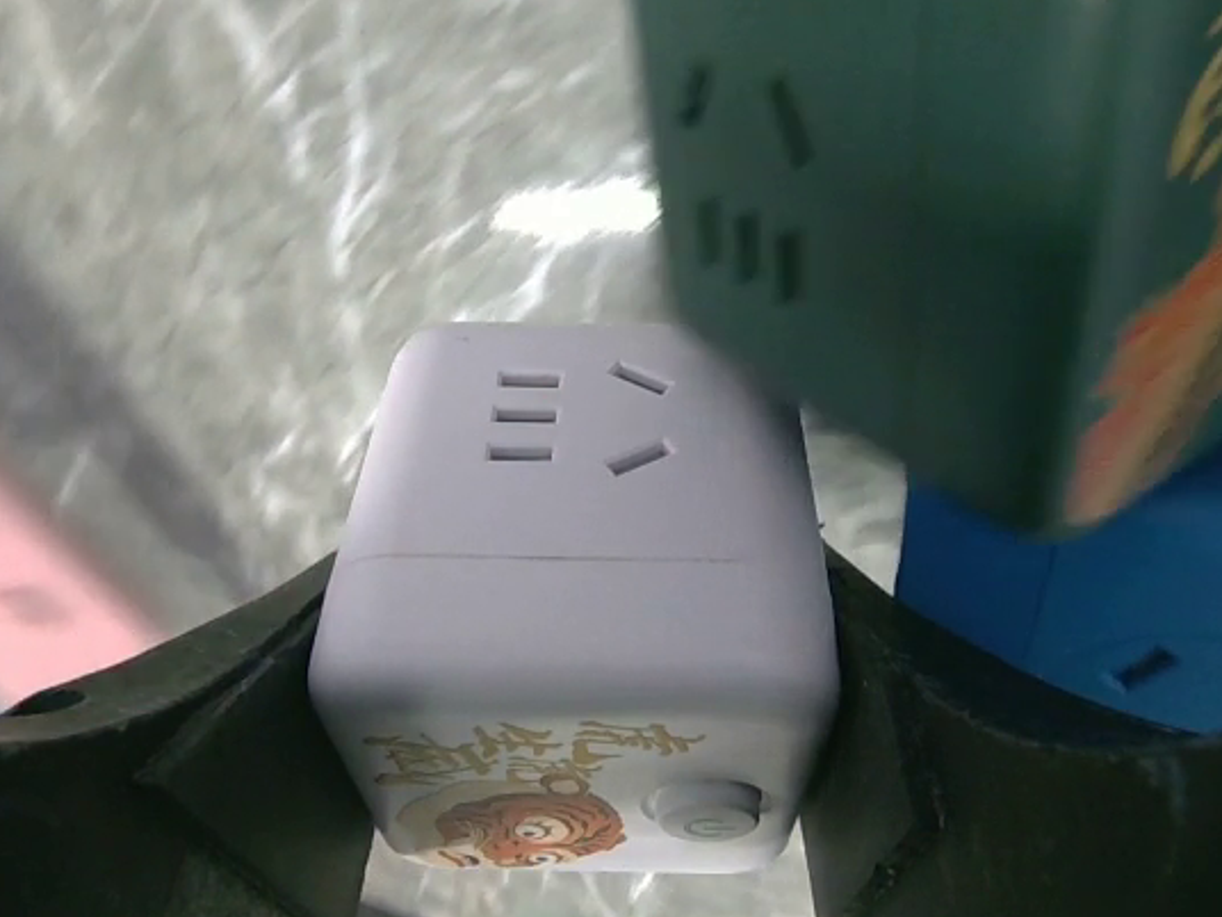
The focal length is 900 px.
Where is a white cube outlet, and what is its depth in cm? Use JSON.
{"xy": [573, 653], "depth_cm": 8.8}
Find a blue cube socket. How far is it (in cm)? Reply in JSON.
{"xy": [1186, 617], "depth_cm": 9.6}
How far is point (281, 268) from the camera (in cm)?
20.8
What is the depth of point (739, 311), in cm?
9.6
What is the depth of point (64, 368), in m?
0.28
